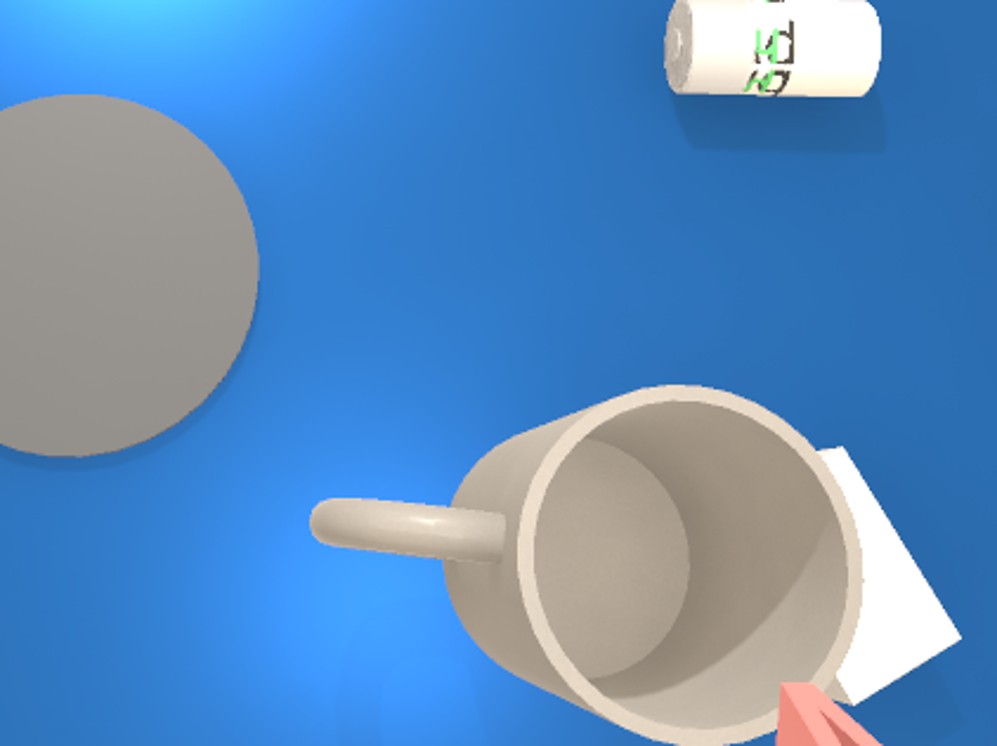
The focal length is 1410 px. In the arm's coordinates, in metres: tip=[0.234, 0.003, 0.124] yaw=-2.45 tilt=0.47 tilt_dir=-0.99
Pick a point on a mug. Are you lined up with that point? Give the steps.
Mug: pixel (643, 560)
Where the gripper would land: (270, 614)
Error right in the picture ≈ 0.094 m
Error up in the picture ≈ 0.013 m
Picture right, in the arm's axes = (cos(yaw), sin(yaw)) = (cos(-2.45), sin(-2.45)) = (-0.770, -0.638)
Picture up, in the arm's axes = (-sin(yaw), cos(yaw)) = (0.638, -0.770)
Move = error right × picture right + error up × picture up = 0.094 × (-0.770, -0.638) + 0.013 × (0.638, -0.770) = (-0.064, -0.070) m
New position = tip + move = (0.234, 0.003) + (-0.064, -0.070) = (0.170, -0.067) m
Length of the move = √((-0.064)² + (-0.070)²) = 0.095 m
Lined up (within 0.02 m)? 0.095 ≥ 0.02, so no
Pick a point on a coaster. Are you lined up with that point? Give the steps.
Coaster: pixel (74, 275)
Where the gripper would land: (270, 614)
Error right in the picture ≈ -0.052 m
Error up in the picture ≈ 0.085 m
Picture right, in the arm's axes = (cos(yaw), sin(yaw)) = (cos(-2.45), sin(-2.45)) = (-0.770, -0.638)
Picture up, in the arm's axes = (-sin(yaw), cos(yaw)) = (0.638, -0.770)
Move = error right × picture right + error up × picture up = -0.052 × (-0.770, -0.638) + 0.085 × (0.638, -0.770) = (0.094, -0.032) m
New position = tip + move = (0.234, 0.003) + (0.094, -0.032) = (0.328, -0.029) m
Length of the move = √(0.094² + (-0.032)²) = 0.099 m
Lined up (within 0.02 m)? 0.099 ≥ 0.02, so no
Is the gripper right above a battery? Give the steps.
Battery: pixel (771, 46)
Where the gripper would land: (270, 614)
Error right in the picture ≈ 0.129 m
Error up in the picture ≈ 0.144 m
Picture right, in the arm's axes = (cos(yaw), sin(yaw)) = (cos(-2.45), sin(-2.45)) = (-0.770, -0.638)
Picture up, in the arm's axes = (-sin(yaw), cos(yaw)) = (0.638, -0.770)
Move = error right × picture right + error up × picture up = 0.129 × (-0.770, -0.638) + 0.144 × (0.638, -0.770) = (-0.007, -0.193) m
New position = tip + move = (0.234, 0.003) + (-0.007, -0.193) = (0.227, -0.190) m
Length of the move = √((-0.007)² + (-0.193)²) = 0.193 m
Lined up (within 0.02 m)? 0.193 ≥ 0.02, so no
